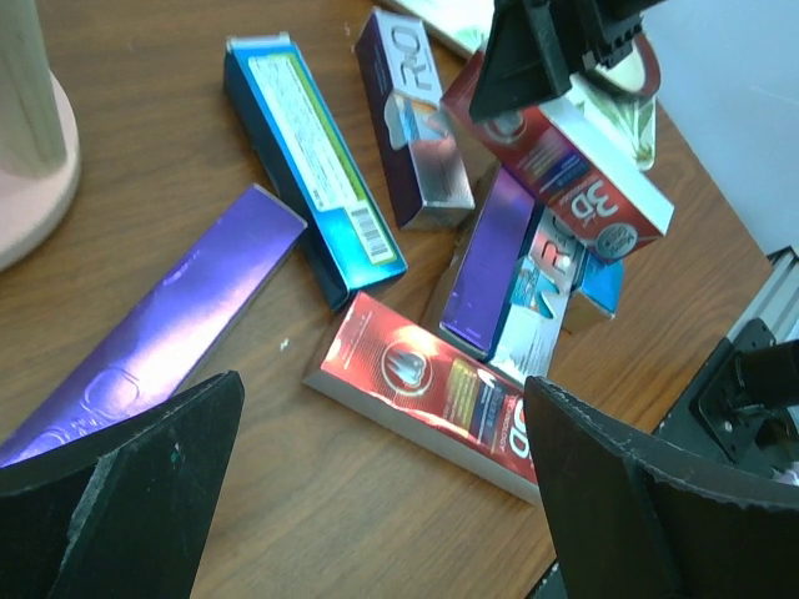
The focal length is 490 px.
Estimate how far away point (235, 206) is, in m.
0.275
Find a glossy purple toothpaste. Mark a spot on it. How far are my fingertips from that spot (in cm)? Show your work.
Where the fingertips would meet: pixel (380, 384), depth ≈ 14.8 cm
Glossy purple toothpaste: pixel (140, 365), depth ≈ 22.5 cm
Ahead = object depth − fingertip depth = 22.5 − 14.8 = 7.7 cm
Right of the fingertips ≈ -11.6 cm
Down from the fingertips ≈ 0.4 cm
Straight-line distance = √(ahead² + right² + down²) = √(7.7² + (-11.6)² + 0.4²) = 13.9 cm
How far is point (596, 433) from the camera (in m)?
0.095
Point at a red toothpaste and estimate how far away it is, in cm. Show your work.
Pixel: (378, 365)
Edges: (418, 443), (466, 356)
Size in the image = √((466 − 418)² + (443 − 356)²) = 99 px
Physical size ≈ 6.4 cm
Depth = focal length × physical size / size in the image = 490 × 6.4 / 99 = 31.7 cm
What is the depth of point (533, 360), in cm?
34.6
